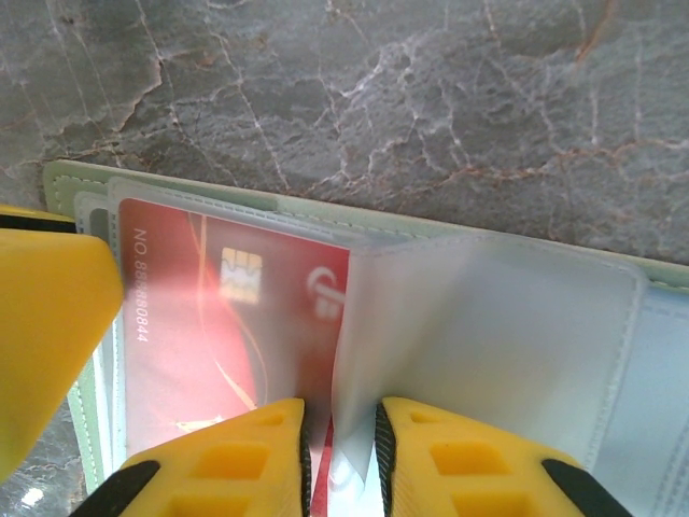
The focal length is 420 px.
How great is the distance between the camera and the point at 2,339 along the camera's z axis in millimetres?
60

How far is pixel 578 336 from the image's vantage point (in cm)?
7.5

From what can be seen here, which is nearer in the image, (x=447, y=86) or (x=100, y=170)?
(x=447, y=86)

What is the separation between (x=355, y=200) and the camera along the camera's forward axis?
0.081m

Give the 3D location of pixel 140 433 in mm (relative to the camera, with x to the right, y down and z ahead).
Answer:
(-53, 46, 107)

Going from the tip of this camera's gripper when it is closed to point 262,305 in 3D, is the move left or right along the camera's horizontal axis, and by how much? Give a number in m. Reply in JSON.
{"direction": "left", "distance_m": 0.018}

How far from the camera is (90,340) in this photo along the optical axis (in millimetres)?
78

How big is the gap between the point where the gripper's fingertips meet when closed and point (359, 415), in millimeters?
7

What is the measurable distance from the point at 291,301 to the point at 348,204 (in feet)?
0.073

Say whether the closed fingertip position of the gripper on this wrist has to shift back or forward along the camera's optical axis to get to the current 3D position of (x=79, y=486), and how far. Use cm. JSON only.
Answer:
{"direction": "forward", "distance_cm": 4.7}

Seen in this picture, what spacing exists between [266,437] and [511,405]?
47mm

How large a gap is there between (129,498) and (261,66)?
7.2 cm

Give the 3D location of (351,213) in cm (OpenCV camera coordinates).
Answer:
(0.1, -0.8, 8.1)

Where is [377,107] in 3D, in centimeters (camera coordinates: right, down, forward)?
(0.5, -2.6, 7.4)

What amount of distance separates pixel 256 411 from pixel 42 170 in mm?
79

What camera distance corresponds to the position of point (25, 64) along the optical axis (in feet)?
0.303

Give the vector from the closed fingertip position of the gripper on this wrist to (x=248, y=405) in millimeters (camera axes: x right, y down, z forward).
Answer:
(-23, -1, 1)

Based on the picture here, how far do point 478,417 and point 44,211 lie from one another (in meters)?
0.113

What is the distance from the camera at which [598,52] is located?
6.3cm

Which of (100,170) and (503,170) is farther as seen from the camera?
(100,170)

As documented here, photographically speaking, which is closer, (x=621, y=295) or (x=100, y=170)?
(x=621, y=295)

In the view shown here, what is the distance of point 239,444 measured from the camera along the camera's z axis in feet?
0.229

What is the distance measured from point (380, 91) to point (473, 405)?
0.205 ft

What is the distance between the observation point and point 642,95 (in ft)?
0.206

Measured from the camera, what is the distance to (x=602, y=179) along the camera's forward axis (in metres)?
0.068
